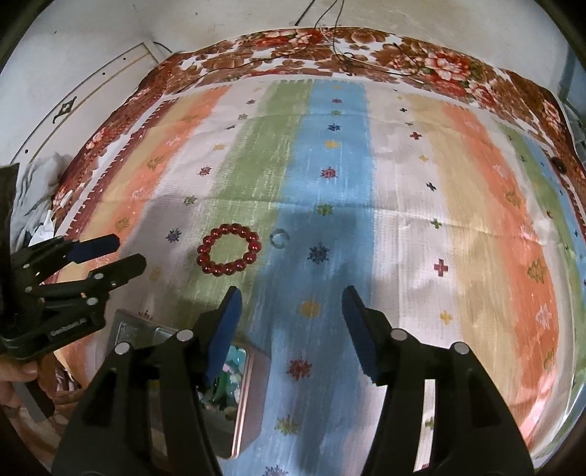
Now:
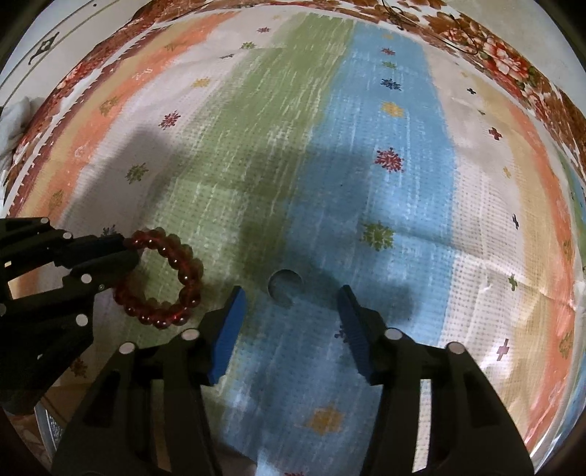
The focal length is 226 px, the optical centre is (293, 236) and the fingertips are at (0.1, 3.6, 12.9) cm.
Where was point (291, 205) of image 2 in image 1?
[278, 203]
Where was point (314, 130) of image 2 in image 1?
[287, 167]
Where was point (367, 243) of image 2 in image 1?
[318, 213]
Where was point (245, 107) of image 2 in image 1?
[248, 159]
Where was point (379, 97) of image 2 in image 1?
[325, 138]
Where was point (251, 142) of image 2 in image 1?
[255, 178]
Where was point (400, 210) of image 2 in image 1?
[337, 196]
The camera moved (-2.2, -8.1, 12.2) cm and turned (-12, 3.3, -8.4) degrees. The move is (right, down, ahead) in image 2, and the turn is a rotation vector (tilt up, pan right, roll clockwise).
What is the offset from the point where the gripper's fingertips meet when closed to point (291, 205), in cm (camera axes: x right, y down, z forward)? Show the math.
Match in image 1: (278, 203)
Lens distortion: small
Without the rotation = (278, 203) rotated by (12, -3.3, 8.4) degrees = (273, 149)
Shift in y = 149 - 205 = -56 px
Pixels from centre = 149 - 236 = -87 px
Depth = (focal length * move down - pixels from centre * move ahead) / shift = (226 * (-8.1) - (-87) * 12.2) / (-56) = (-1830.6 - (-1061.4)) / (-56) = -769.2 / (-56) = 13.7 cm
Right of the camera = (x - centre x) * depth / focal length = (291 - 293) * 13.7 / 226 = -0.1 cm
Down from the camera = (y - centre y) * depth / focal length = (205 - 236) * 13.7 / 226 = -1.9 cm
Offset = (right, down, depth) - fingertips = (-0.1, -1.9, 13.7) - (0.1, 3.6, 12.9) = (-0.2, -5.5, 0.8) cm
Between the fingers? no
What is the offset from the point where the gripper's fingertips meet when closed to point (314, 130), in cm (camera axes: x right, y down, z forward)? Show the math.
Match in image 1: (287, 167)
Lens distortion: too large to triangulate
Estimated depth: about 15.5 cm
Right of the camera: about 1.6 cm
Down from the camera: about -7.9 cm
Offset = (right, down, depth) - fingertips = (1.6, -7.9, 15.5) - (0.1, 3.6, 12.9) = (1.5, -11.5, 2.6) cm
Between the fingers? no
